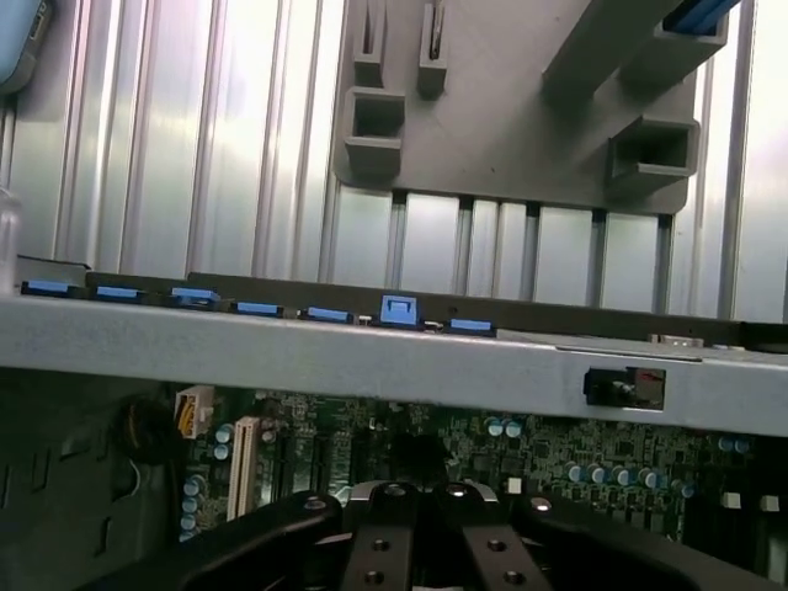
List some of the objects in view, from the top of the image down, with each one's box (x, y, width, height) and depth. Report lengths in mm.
- gray plastic tool holder: [332, 0, 366, 214]; 283 mm
- gray plastic tool holder: [619, 16, 109, 73]; 258 mm
- gray plastic tool holder: [606, 116, 93, 83]; 268 mm
- green circuit board: [183, 389, 568, 152]; 262 mm

